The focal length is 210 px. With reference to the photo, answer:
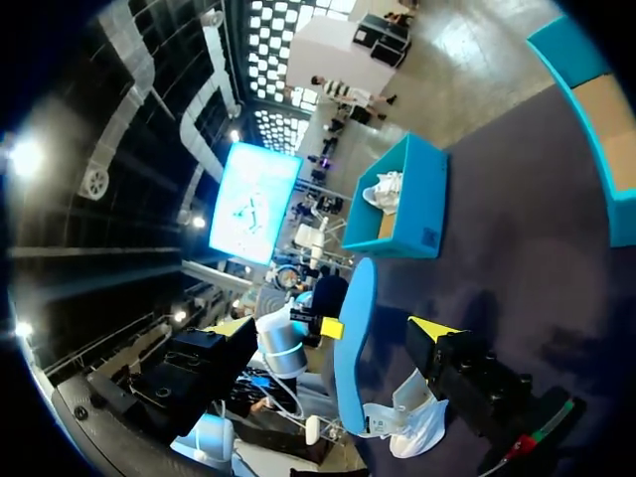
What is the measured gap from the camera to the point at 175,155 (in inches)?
145.86

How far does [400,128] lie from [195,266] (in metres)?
6.132

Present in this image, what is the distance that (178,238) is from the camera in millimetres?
4822

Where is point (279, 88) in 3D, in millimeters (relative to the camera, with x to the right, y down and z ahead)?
(-1613, -4802, 5017)

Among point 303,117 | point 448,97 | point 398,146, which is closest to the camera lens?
point 398,146

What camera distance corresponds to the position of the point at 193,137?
405.2 cm

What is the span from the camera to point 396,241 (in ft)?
1.410

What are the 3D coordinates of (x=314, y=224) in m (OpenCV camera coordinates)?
(-0.401, -0.467, 4.790)

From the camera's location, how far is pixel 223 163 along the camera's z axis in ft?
18.948

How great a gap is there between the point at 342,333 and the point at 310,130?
6.915 metres

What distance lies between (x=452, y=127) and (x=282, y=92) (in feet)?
18.963

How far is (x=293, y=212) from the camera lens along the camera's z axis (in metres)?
5.021

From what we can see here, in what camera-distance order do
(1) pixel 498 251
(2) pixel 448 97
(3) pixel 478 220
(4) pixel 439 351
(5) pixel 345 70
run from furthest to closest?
(5) pixel 345 70, (2) pixel 448 97, (3) pixel 478 220, (1) pixel 498 251, (4) pixel 439 351

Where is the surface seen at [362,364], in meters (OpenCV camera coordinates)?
(0.104, 0.411, 0.630)

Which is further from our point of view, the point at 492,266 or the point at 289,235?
the point at 289,235

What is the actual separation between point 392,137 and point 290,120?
4.535 metres

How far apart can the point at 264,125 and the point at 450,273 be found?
7.490 metres

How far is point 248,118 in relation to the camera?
19.238ft

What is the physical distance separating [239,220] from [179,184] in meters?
4.294

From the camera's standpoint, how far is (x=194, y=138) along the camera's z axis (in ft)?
13.477

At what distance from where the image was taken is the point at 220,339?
2.83 inches

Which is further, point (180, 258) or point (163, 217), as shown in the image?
point (180, 258)

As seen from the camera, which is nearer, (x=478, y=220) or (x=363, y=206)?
(x=478, y=220)
